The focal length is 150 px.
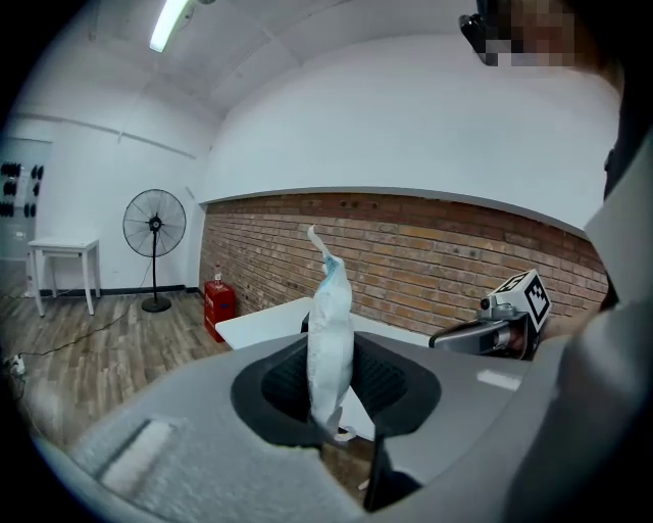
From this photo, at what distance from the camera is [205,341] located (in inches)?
47.27

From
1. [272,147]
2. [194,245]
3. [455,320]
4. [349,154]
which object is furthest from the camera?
[194,245]

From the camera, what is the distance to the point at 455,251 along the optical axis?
62.5 centimetres

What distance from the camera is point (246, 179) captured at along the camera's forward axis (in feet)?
3.965

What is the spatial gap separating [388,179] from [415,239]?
328mm

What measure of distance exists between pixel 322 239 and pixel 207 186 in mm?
2057

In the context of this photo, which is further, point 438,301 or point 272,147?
point 272,147

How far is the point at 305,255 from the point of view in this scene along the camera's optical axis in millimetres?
1039

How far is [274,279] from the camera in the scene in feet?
3.870

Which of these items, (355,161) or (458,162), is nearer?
(458,162)

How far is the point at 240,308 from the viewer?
1.438 m

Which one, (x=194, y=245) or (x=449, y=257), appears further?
(x=194, y=245)

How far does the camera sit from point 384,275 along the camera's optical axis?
79.3cm

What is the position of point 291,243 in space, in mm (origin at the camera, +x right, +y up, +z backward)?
(-270, 115, -1106)

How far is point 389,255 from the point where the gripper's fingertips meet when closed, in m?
0.748

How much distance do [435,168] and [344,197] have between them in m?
0.526

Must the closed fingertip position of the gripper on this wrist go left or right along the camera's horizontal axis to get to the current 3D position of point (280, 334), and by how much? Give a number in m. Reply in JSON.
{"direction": "left", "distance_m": 0.192}

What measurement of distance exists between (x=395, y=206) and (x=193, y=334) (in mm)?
2141

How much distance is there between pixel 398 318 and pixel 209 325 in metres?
1.765

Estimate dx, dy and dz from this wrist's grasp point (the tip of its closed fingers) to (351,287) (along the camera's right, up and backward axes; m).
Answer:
(0.127, -0.110, -0.768)

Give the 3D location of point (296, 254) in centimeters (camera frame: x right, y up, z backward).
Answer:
(-22.6, 3.2, -108.0)

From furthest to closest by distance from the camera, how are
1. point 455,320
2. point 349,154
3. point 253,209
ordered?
point 253,209 → point 349,154 → point 455,320

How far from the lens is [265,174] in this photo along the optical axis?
1.074 m

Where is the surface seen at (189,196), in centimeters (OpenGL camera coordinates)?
(-215.1, 97.2, -180.9)

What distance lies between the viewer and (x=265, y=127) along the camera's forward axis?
114.5 centimetres

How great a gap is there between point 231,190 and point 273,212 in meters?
0.635

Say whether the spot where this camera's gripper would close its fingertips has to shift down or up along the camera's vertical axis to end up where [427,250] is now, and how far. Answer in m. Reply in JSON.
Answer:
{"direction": "up", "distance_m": 0.096}
